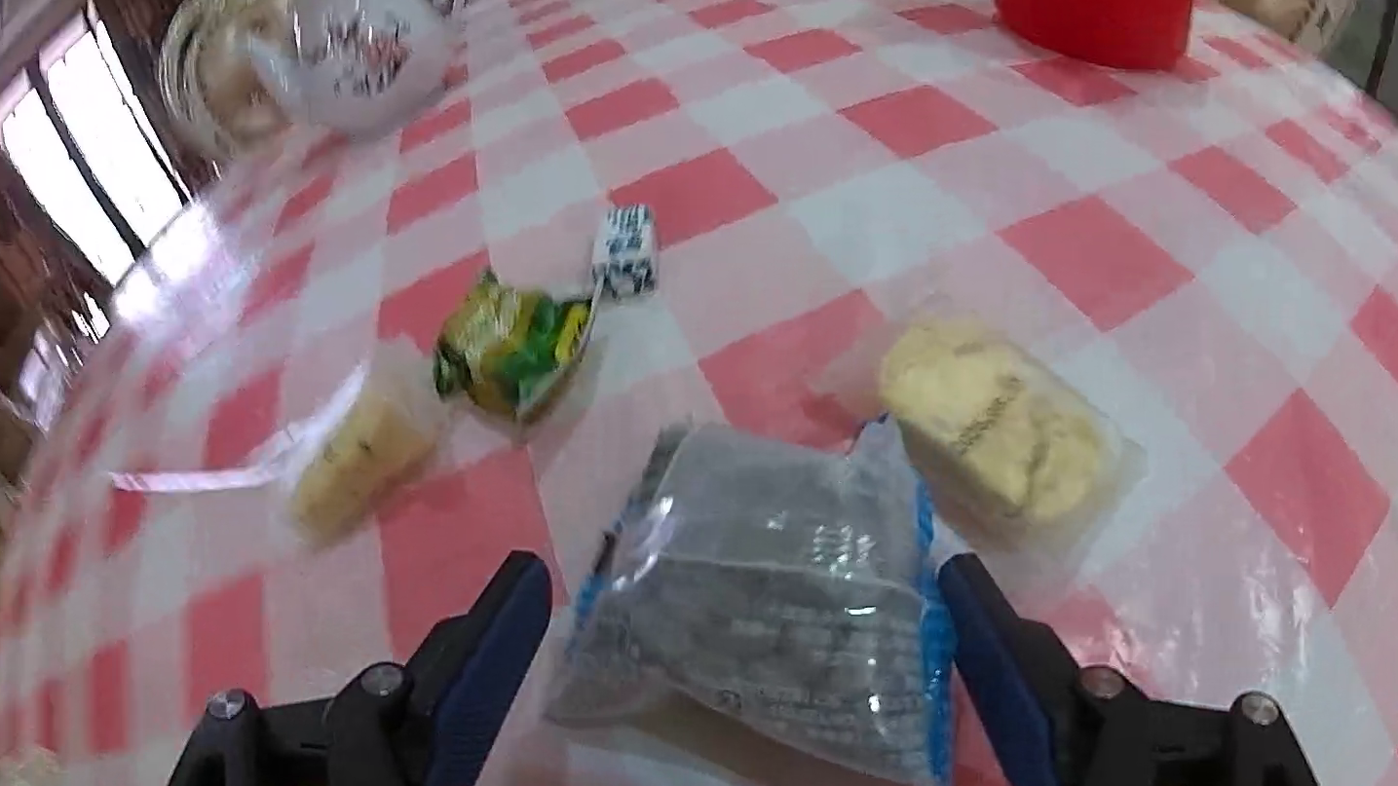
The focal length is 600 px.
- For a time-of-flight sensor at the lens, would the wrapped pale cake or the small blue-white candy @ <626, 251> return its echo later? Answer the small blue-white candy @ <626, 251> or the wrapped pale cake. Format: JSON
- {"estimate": "the small blue-white candy"}
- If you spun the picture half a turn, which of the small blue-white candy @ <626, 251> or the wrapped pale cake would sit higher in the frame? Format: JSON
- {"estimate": "the wrapped pale cake"}
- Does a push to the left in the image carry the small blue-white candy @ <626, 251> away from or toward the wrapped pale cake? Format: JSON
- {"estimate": "away from"}
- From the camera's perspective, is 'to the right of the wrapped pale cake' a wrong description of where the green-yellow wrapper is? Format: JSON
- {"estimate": "yes"}
